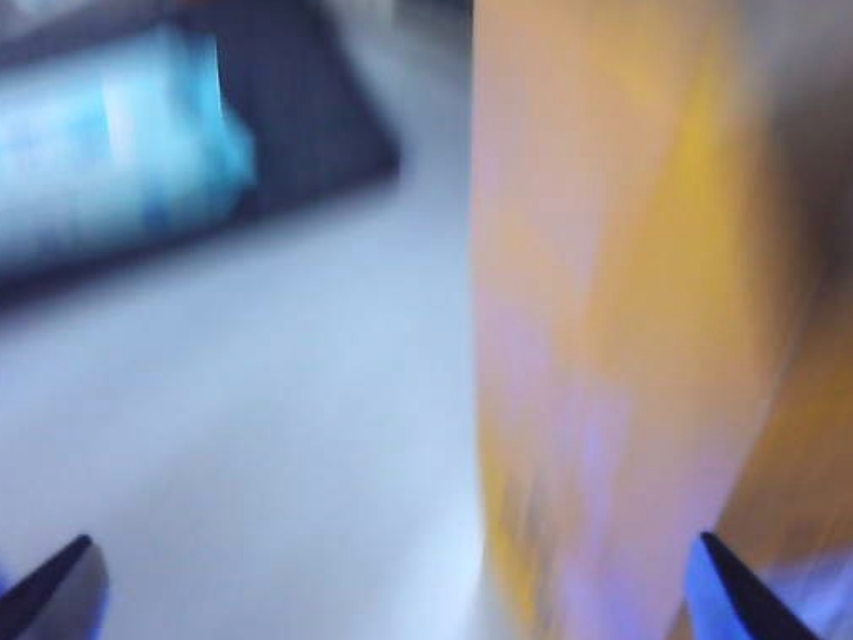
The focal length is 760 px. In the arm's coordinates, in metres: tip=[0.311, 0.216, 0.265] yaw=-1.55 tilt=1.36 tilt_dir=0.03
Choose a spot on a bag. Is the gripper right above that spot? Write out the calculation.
Bag: at (625, 271)
Where the gripper would land: below the image
Offset right in the image: about 0.034 m
Offset up in the image: about 0.047 m
Image right, in the arm's axes = (cos(yaw), sin(yaw)) = (cos(-1.55), sin(-1.55)) = (0.021, -1.000)
Image up, in the arm's axes = (-sin(yaw), cos(yaw)) = (1.000, 0.021)
Move = offset right * image right + offset up * image up = 0.034 * (0.021, -1.000) + 0.047 * (1.000, 0.021) = (0.048, -0.033) m
Goal = tip + move = (0.311, 0.216) + (0.048, -0.033) = (0.359, 0.183) m
Distance to move = sqrt(0.048^2 + (-0.033)^2) = 0.058 m
Lined up (within 0.02 m)? 0.058 >= 0.02, so no
